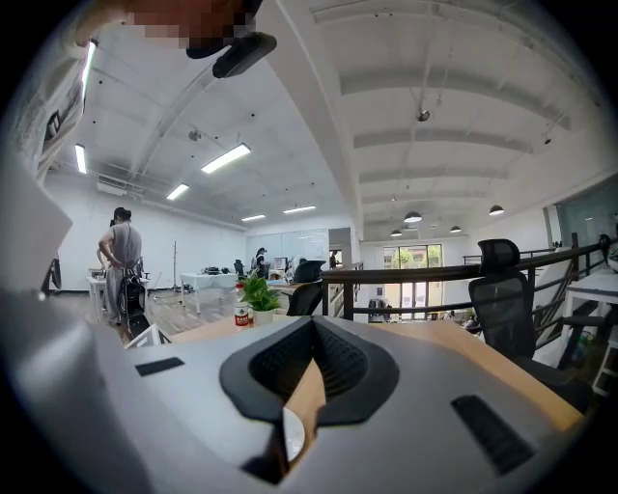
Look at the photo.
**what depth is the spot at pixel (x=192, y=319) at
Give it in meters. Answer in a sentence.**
It's about 2.21 m away.

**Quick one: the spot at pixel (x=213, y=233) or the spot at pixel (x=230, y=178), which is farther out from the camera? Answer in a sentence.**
The farther one is the spot at pixel (x=213, y=233).

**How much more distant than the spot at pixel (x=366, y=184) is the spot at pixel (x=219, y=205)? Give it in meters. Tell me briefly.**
Looks like 1.06 m.

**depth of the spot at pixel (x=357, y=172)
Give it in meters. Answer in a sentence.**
The depth is 4.25 m.

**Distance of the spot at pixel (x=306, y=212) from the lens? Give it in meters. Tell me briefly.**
6.55 m from the camera.

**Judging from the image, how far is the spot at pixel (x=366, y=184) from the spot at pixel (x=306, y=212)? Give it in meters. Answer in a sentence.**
That's roughly 2.87 m.

